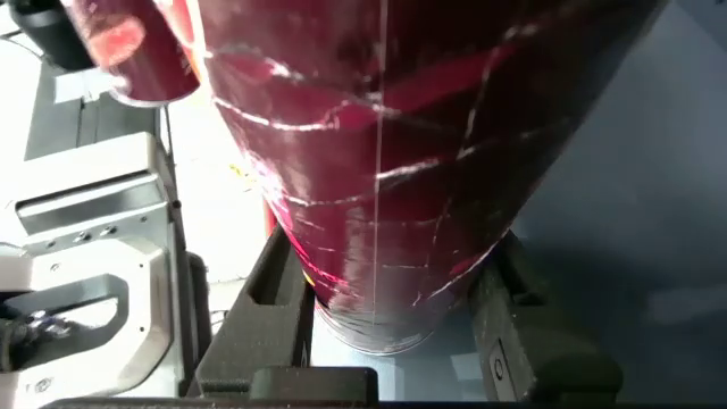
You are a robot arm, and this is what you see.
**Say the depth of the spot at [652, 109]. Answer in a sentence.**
The spot at [652, 109] lies at roughly 223 millimeters from the camera.

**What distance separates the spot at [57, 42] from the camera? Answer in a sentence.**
Seen from the camera, the spot at [57, 42] lies at a depth of 411 millimeters.

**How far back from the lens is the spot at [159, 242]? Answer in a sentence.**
The depth at the spot at [159, 242] is 379 millimeters.

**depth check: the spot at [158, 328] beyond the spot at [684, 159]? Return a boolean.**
true

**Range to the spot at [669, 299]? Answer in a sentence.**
The distance from the camera to the spot at [669, 299] is 175 millimeters.

